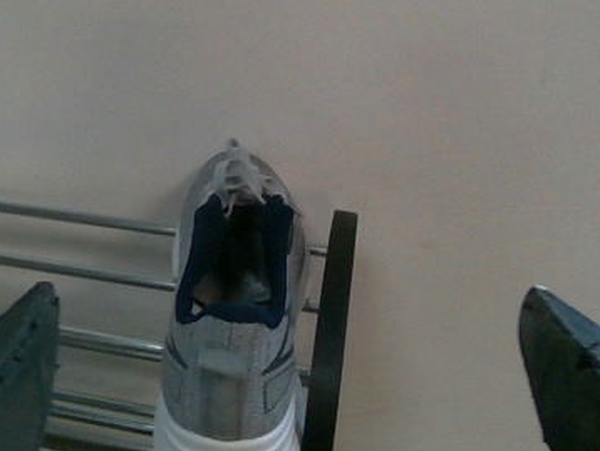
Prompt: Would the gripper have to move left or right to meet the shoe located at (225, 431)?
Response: left

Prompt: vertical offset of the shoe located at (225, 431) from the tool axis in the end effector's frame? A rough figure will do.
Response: 22 cm down

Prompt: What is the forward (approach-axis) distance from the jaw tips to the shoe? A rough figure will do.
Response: 15 cm

